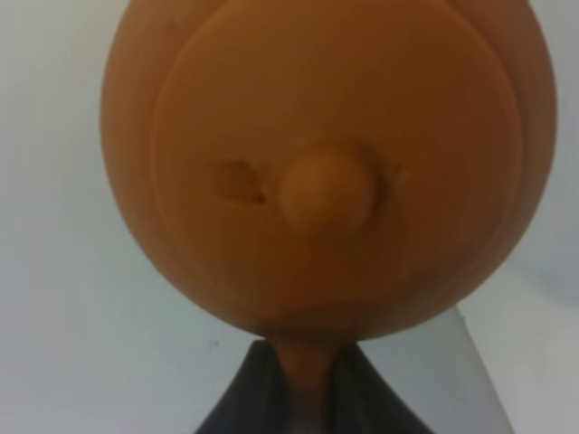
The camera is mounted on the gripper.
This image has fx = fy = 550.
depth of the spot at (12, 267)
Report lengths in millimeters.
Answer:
Approximately 221 mm.
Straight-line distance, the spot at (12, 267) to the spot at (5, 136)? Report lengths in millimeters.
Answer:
Approximately 53 mm.
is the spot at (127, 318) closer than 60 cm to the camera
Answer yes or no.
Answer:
Yes.
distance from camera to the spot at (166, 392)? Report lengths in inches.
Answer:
Approximately 9.7 in.
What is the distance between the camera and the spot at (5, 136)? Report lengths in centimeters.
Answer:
Approximately 20.3 cm.
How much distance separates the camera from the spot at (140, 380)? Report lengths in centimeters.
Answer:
Approximately 24.3 cm.
